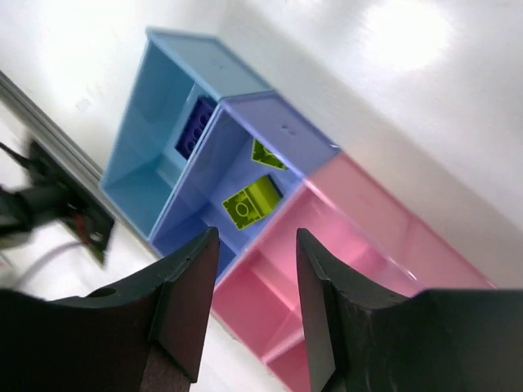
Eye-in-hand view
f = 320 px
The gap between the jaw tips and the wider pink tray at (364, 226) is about 76 millimetres.
